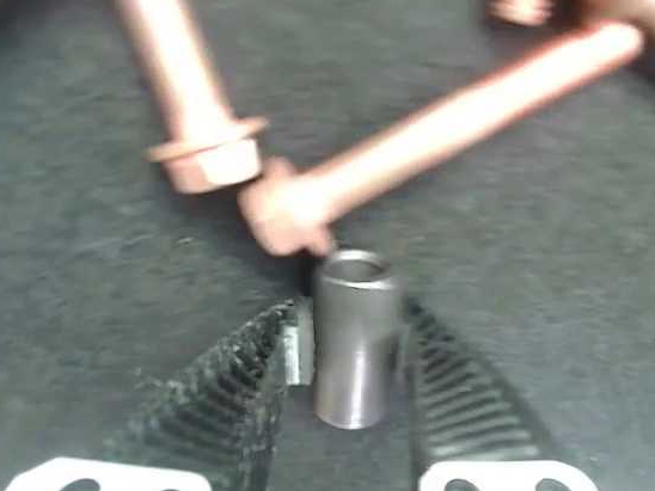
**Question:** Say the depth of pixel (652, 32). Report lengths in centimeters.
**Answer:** 9.7 cm.

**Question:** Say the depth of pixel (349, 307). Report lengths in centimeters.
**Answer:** 10.7 cm.

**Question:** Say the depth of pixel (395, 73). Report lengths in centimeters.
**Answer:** 10.5 cm.

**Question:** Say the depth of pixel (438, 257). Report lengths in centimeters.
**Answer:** 11.6 cm.

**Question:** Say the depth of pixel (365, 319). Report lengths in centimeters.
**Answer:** 10.8 cm.

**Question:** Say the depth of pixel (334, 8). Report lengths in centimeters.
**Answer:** 10.2 cm.

